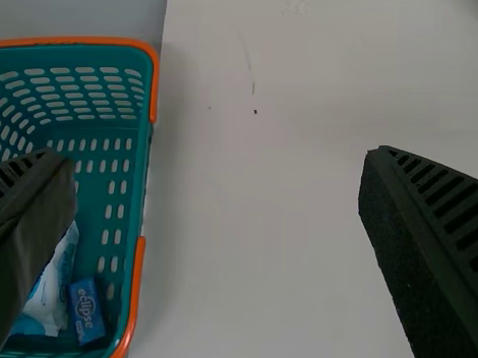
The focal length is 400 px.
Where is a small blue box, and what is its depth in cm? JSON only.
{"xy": [86, 310], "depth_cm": 50.2}
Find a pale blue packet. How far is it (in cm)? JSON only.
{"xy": [52, 292], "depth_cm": 48.9}
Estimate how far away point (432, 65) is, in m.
0.541
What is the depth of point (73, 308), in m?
0.504
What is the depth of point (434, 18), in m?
0.577
